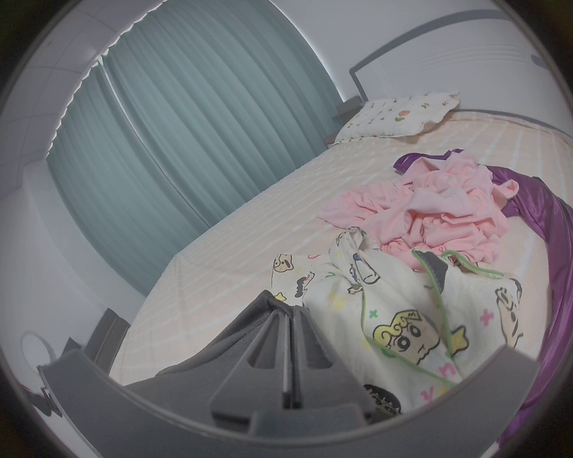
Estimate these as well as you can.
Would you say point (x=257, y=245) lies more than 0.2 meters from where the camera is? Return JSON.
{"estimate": true}
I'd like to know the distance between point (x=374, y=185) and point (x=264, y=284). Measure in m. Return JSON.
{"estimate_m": 0.313}
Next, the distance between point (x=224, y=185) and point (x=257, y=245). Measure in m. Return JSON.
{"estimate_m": 1.061}
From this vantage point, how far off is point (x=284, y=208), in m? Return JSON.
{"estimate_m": 0.567}
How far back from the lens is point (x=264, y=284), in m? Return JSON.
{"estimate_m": 0.301}
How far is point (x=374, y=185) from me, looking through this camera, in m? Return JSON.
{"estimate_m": 0.301}
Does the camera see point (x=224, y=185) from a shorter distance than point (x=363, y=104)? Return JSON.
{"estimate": false}
